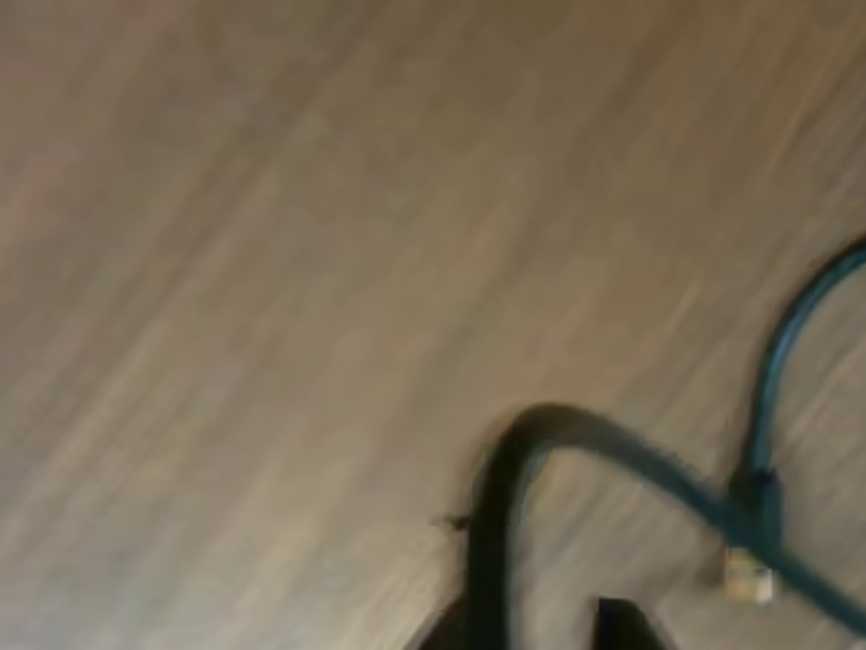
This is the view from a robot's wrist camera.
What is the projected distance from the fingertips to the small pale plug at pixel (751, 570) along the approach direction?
109 mm
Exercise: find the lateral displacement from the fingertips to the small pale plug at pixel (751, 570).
right by 53 mm
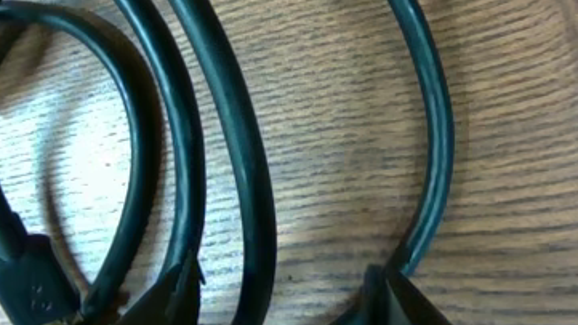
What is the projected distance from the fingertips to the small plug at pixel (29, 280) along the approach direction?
20 mm
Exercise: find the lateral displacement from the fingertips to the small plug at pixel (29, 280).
left by 60 mm
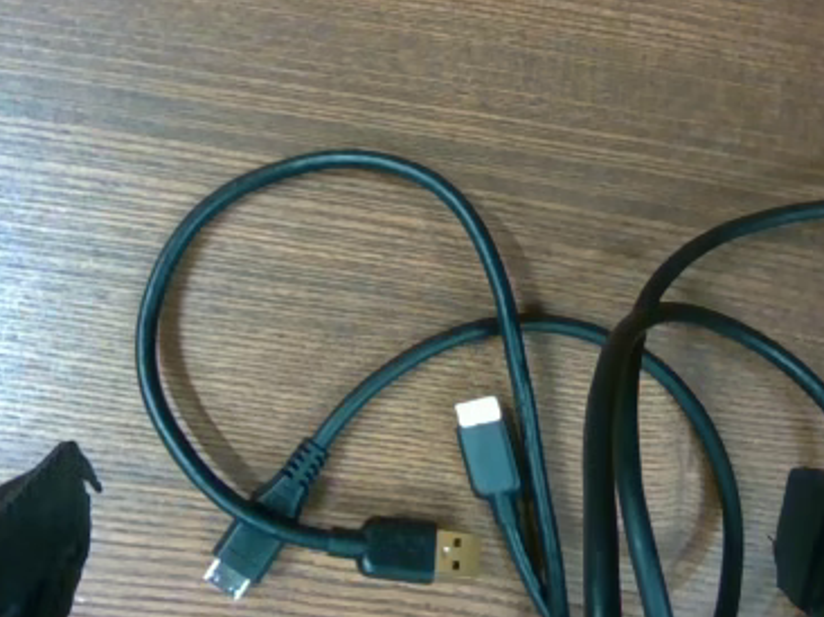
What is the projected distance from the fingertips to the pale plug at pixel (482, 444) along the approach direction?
90 mm
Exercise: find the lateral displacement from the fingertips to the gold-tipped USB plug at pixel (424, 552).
left by 6 mm
